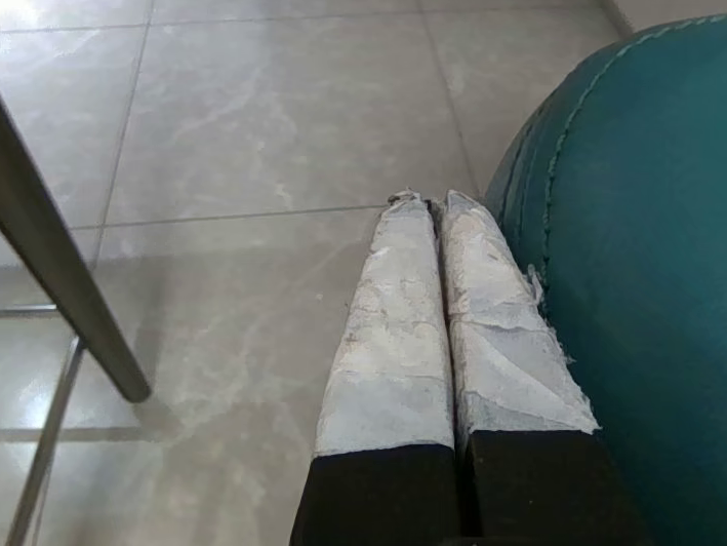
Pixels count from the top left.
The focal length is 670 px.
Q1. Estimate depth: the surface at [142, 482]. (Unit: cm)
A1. 79.1 centimetres

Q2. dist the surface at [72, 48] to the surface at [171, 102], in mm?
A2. 279 millimetres

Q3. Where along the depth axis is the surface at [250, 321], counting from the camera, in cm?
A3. 94.2 centimetres

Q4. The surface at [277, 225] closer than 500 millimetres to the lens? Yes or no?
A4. no

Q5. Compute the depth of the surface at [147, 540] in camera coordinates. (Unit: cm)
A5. 75.2 centimetres

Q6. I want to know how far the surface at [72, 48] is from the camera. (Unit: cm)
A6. 133.5 centimetres

